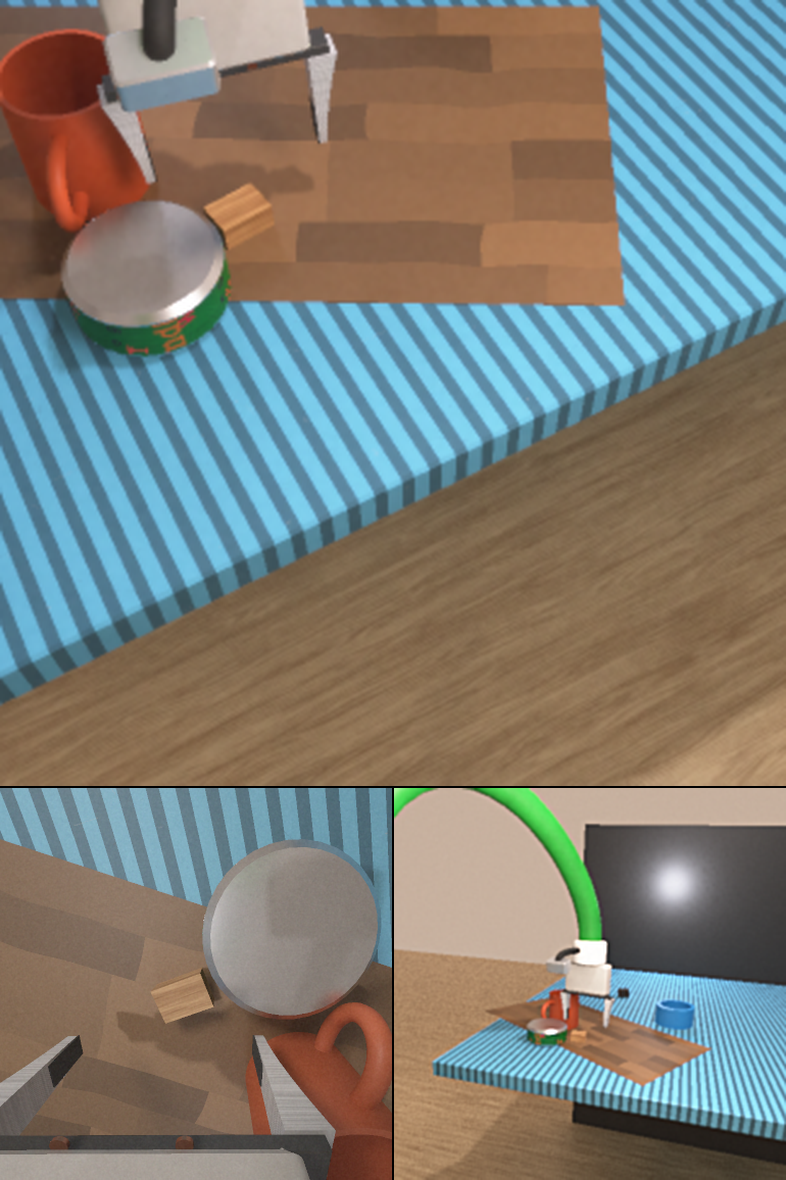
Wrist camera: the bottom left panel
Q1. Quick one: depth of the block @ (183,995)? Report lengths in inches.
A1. 5.8 in

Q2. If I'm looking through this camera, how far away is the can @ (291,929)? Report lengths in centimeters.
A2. 11.3 cm

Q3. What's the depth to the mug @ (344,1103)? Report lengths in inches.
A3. 4.0 in

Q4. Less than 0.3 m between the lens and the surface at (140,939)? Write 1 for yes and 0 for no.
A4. 1

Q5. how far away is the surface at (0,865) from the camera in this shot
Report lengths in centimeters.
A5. 15.2 cm

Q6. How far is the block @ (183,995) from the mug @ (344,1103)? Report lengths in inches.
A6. 3.7 in

